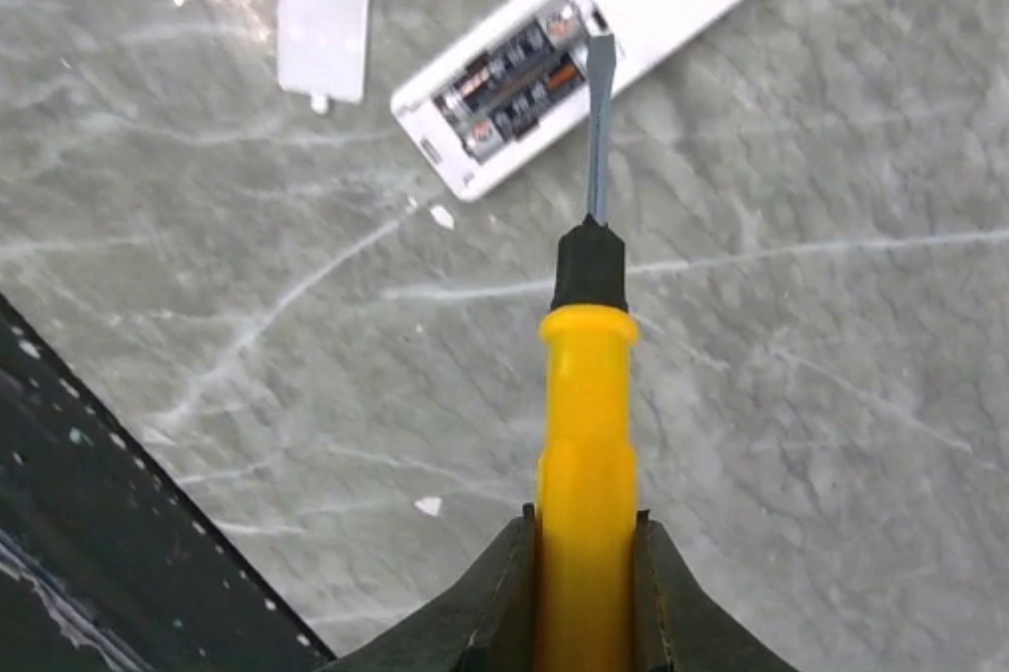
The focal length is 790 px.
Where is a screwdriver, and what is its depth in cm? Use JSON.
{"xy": [587, 487], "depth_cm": 12.1}
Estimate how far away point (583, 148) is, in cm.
24.1
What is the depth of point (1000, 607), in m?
0.345
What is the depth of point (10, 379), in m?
0.255
